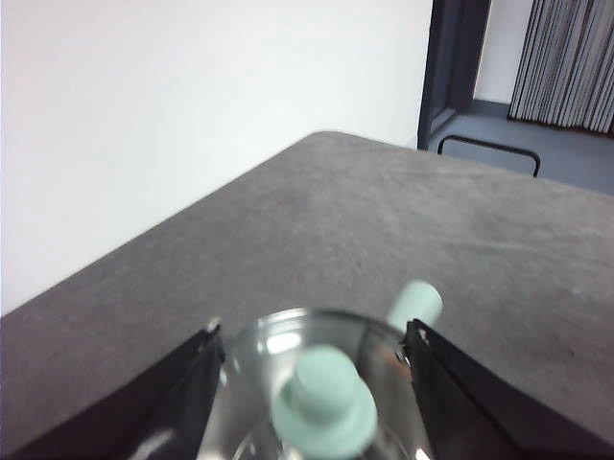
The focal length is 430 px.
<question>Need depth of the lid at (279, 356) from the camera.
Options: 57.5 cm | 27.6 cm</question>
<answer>27.6 cm</answer>
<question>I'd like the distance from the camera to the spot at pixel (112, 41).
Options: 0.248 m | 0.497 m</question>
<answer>0.497 m</answer>
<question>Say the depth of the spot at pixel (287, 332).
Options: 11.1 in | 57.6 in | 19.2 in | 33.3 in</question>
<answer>11.1 in</answer>
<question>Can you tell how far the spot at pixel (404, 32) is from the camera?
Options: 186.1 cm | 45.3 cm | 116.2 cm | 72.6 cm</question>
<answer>116.2 cm</answer>
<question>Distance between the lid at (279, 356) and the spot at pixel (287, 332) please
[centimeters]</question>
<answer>1.6 cm</answer>
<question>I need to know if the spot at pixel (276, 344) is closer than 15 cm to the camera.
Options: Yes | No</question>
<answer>No</answer>
